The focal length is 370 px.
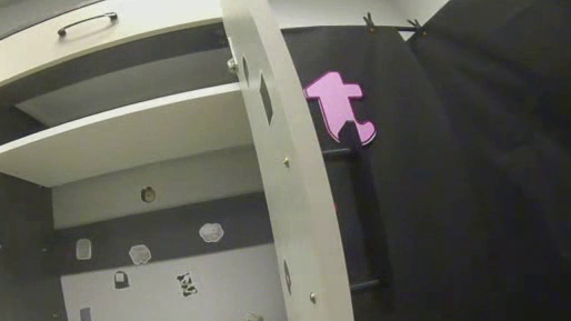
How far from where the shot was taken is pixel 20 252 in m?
0.54

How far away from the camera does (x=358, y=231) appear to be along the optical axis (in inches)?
38.45

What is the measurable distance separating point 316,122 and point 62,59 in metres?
0.73

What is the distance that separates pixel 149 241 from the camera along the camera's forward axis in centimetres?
76.7

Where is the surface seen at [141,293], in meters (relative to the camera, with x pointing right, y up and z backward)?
(-0.334, -0.350, -0.724)

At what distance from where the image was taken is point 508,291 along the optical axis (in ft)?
2.74

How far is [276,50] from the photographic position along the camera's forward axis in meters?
0.25

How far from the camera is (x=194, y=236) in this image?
2.555ft

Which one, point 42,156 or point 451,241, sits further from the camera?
point 451,241

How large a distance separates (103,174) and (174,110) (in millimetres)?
398

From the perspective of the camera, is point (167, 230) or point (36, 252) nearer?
point (36, 252)

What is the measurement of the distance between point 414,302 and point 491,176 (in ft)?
1.58

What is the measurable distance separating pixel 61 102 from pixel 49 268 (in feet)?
1.44

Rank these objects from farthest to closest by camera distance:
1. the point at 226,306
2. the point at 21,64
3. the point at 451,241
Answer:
the point at 451,241 → the point at 226,306 → the point at 21,64

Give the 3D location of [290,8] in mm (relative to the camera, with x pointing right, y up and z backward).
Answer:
(66, 860, -1622)

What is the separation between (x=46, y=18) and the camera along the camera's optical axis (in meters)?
0.57

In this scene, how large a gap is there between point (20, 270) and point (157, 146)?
1.329 ft

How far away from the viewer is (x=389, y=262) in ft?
3.10

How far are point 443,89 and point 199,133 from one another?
860 mm

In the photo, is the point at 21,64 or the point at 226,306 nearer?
the point at 21,64

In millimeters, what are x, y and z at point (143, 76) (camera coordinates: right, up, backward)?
(-279, 211, -681)

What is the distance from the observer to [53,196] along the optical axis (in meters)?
0.76

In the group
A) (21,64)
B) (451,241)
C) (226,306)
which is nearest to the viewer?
(21,64)
